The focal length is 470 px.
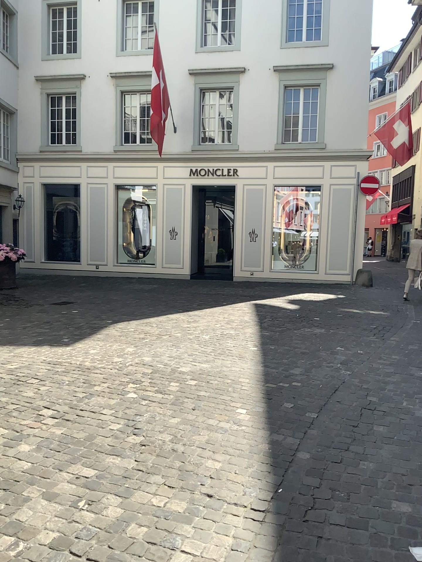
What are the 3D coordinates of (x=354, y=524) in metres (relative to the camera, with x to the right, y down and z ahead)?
(0.70, 1.21, 2.31)

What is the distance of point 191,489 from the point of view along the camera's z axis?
2586mm

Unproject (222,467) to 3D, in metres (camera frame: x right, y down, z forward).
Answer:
(0.06, 1.14, 2.83)

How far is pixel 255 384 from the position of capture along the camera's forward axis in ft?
14.2

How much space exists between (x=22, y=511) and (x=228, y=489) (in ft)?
3.52

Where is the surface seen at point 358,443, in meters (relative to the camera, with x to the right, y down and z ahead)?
(1.00, 1.12, 3.20)

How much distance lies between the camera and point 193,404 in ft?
12.4

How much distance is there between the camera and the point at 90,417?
136 inches

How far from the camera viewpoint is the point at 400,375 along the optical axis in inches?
186

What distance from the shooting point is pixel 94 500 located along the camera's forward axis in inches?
96.5

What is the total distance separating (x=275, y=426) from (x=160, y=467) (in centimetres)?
101

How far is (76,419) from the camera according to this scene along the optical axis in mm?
3416

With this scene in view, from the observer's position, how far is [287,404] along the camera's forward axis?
388cm

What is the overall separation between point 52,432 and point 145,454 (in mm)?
707

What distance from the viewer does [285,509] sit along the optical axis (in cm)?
244
